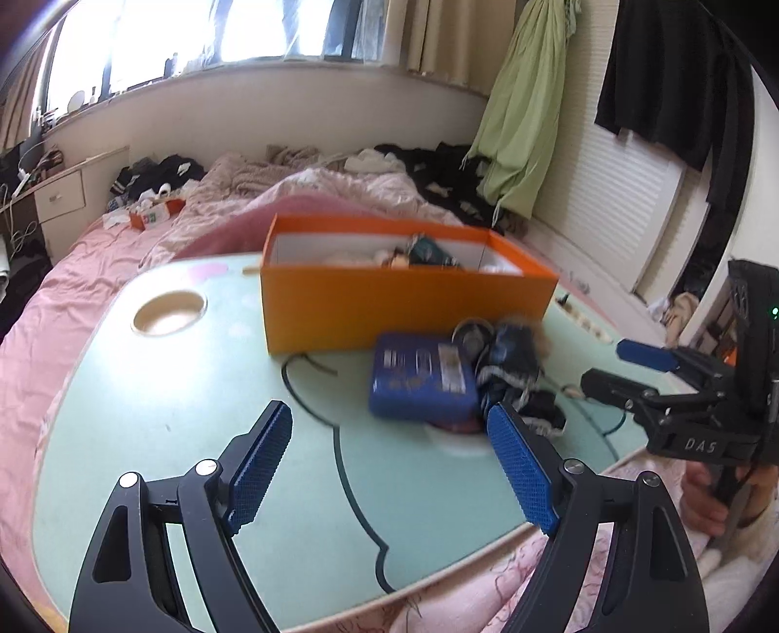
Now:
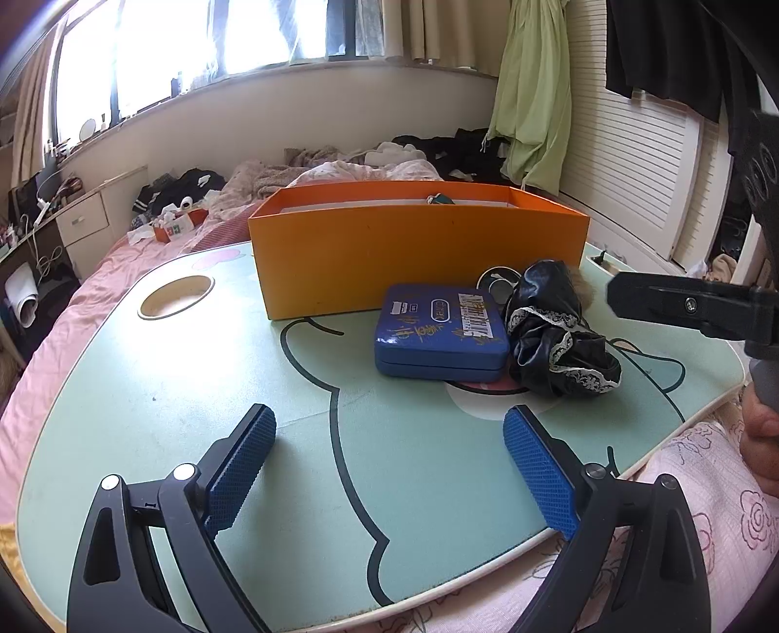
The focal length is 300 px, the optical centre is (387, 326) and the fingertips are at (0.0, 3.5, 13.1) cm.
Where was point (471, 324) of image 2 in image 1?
[449, 380]
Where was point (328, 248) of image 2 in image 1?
[331, 299]
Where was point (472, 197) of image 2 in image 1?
[453, 238]
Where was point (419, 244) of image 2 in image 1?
[408, 300]
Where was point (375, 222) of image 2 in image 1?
[373, 281]
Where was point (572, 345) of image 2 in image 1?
[528, 400]
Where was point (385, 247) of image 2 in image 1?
[380, 301]
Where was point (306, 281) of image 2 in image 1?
[307, 325]
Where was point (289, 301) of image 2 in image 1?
[288, 339]
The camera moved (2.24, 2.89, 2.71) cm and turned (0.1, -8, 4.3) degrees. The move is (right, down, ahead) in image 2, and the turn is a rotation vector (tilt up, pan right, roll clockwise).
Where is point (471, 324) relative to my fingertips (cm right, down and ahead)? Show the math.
Match in image 1: (449, 380)
Lens distortion: small
Corrected for the turn = (449, 380) rotated by (-0.1, 8, -4.3) degrees = (498, 376)
Parallax in y = 376 − 324 = 52 px
Pixels from centre = 376 − 326 = 50 px
Depth = (focal length × move down − pixels from centre × move ahead) / parallax = (300 × 2.89 − 50 × 2.71) / 52 = (867 − 135.5) / 52 = 731.5 / 52 = 14.1 cm
Right of the camera ≈ 4.1 cm
Down from the camera ≈ -0.1 cm
From the fingertips = (right, down, depth) − fingertips = (4.1, -0.1, 14.1) − (0.0, 3.5, 13.1) = (4.1, -3.6, 1.0) cm
Would the fingertips close on that exact spot? no
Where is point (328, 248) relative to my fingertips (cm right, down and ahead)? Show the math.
Match in image 1: (331, 299)
Lens distortion: small
Corrected for the turn = (331, 299) rotated by (-0.1, 8, -4.3) degrees = (372, 303)
Parallax in y = 303 − 248 = 55 px
Pixels from centre = 303 − 326 = -23 px
Depth = (focal length × move down − pixels from centre × move ahead) / parallax = (300 × 2.89 − (-23) × 2.71) / 55 = (867 − (-62.33)) / 55 = 929.33 / 55 = 16.9 cm
Right of the camera ≈ -3.4 cm
Down from the camera ≈ -4.6 cm
From the fingertips = (right, down, depth) − fingertips = (-3.4, -4.6, 16.9) − (0.0, 3.5, 13.1) = (-3.4, -8.1, 3.8) cm
Would the fingertips close on that exact spot? no
